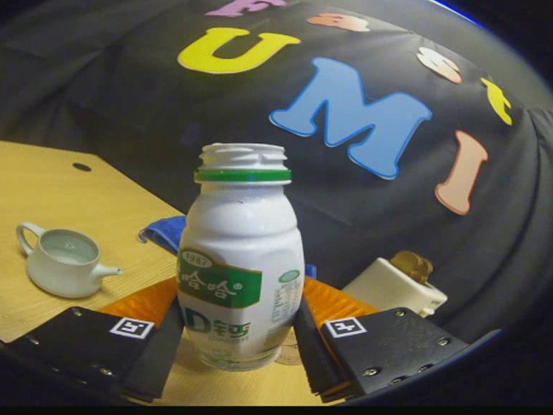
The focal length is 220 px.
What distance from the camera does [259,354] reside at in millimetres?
98

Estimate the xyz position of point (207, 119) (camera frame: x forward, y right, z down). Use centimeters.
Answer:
(47.7, -15.9, -24.9)

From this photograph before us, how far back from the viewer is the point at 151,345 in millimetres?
54

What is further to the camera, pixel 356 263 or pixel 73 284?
pixel 356 263

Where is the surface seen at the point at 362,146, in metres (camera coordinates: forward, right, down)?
(0.479, 0.223, -0.165)

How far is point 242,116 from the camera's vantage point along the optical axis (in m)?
0.471

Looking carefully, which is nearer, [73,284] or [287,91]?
[73,284]

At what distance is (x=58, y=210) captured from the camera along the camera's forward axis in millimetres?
222

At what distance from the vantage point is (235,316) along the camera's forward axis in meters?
0.082

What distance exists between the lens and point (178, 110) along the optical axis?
447 mm

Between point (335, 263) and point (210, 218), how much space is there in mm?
500

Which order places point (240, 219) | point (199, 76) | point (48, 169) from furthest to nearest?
point (199, 76), point (48, 169), point (240, 219)

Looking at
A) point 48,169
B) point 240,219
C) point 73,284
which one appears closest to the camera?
point 240,219

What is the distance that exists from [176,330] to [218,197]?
85mm

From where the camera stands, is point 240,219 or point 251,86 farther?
point 251,86

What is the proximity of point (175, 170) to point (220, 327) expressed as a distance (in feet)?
1.663

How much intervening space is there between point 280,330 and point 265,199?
8.1 cm

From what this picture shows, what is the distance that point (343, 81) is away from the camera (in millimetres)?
440

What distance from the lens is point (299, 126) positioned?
471 mm

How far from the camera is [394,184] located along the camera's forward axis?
0.492 metres

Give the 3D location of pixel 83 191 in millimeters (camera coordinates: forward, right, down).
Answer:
(317, -403, -40)

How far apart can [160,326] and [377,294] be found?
1.372ft
